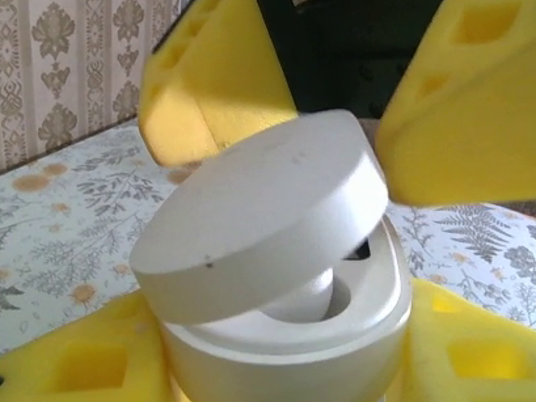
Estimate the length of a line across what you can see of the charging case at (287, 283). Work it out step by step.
Physical size ≈ 4.0 cm
Opposite edges: (162, 332), (398, 241)
Size in pixels = √((398 - 162)² + (332 - 241)²) = 253 px
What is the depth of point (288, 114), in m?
0.17
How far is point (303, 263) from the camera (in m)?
0.06
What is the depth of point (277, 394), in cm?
6.6
